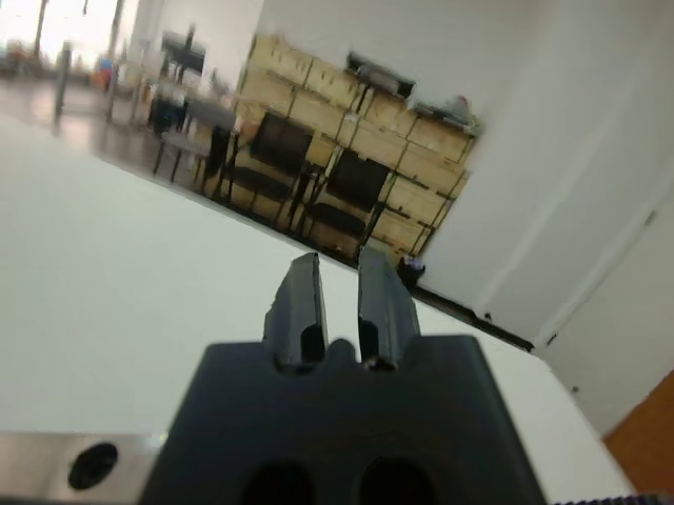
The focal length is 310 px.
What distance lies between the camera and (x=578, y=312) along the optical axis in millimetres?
3096

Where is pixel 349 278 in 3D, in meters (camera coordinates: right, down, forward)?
(0.002, 0.016, 0.604)

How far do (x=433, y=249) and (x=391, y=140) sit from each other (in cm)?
126.7

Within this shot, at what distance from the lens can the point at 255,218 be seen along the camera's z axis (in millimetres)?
3148

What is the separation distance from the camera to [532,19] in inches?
113.16

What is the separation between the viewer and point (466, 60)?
3106mm

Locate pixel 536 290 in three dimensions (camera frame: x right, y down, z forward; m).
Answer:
(2.000, 0.224, 3.312)

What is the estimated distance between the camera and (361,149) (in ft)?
11.088

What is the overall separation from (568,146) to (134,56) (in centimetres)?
502.5

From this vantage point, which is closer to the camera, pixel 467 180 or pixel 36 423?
pixel 36 423

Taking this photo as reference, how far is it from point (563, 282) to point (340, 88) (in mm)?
3125

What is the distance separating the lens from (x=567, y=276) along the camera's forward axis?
320.6 centimetres

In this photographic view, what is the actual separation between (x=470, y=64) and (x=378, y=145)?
1.171 meters

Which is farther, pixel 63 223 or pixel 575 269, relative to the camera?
pixel 575 269

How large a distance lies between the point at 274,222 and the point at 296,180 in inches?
19.02

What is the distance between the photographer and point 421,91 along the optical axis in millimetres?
3231

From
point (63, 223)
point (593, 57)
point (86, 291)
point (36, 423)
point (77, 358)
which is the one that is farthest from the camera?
point (593, 57)

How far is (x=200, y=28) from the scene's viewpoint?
3609mm

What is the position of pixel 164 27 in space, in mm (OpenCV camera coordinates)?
(-2206, -2918, 3691)

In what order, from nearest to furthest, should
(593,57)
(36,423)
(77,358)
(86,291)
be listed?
(36,423) → (77,358) → (86,291) → (593,57)

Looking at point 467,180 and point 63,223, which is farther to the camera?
point 467,180

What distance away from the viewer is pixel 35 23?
3.206 meters

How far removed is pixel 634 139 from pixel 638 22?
1027 mm
